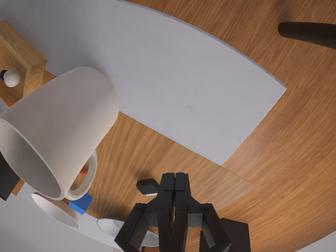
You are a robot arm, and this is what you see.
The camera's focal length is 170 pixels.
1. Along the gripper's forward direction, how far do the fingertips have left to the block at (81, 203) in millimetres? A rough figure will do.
About 62 mm, forward only.
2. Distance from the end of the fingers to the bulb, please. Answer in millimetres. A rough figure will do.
237 mm.
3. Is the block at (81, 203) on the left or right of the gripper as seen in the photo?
Hmm, left.
